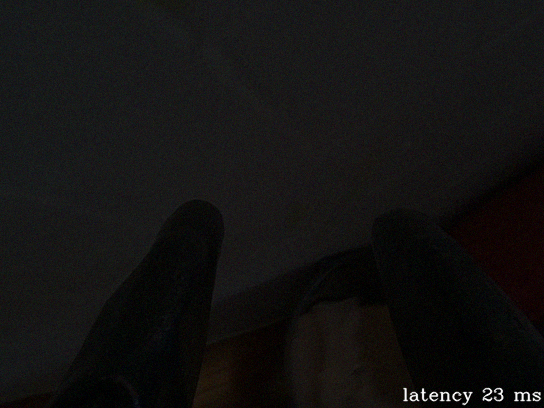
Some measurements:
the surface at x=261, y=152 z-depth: 0.202 m.
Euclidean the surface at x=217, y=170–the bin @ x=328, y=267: 0.260 m.
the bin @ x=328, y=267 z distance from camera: 0.421 m.
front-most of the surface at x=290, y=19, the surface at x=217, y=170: The surface at x=290, y=19.
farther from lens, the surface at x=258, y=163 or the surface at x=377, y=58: The surface at x=258, y=163.
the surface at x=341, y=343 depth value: 0.470 m.
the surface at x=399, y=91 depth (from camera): 0.200 m.
